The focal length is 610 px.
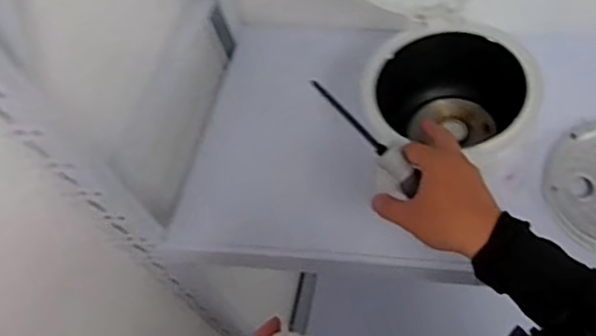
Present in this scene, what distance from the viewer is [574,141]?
0.795 m

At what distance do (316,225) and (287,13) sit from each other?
40.1cm

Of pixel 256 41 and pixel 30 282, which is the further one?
pixel 256 41

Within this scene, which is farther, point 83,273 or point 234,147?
point 234,147

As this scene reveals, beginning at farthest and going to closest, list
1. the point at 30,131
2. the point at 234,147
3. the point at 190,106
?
the point at 234,147 > the point at 190,106 > the point at 30,131

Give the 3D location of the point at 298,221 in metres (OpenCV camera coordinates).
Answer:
(0.007, 0.101, 1.201)

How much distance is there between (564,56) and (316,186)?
1.895 ft

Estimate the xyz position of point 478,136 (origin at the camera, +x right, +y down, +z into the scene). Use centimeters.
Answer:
(23.6, -4.1, 76.7)

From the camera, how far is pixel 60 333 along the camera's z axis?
75.1 centimetres

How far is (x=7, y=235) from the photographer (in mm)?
715

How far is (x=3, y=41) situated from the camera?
610 millimetres

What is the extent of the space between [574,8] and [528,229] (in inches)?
29.92

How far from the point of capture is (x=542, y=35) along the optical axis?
1.178 m

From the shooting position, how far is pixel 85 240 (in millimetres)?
834

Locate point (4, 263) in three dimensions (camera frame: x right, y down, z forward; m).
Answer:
(-0.295, 0.097, 0.709)

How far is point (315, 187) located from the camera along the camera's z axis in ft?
3.890

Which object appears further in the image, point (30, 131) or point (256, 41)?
point (256, 41)

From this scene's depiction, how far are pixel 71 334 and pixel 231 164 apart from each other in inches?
19.01

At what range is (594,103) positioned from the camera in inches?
47.13

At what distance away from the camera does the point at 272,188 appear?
1197 mm

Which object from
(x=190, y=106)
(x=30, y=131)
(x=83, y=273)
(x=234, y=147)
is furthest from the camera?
(x=234, y=147)

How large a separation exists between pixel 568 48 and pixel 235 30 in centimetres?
66.7

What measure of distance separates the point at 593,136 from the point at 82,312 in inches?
27.22
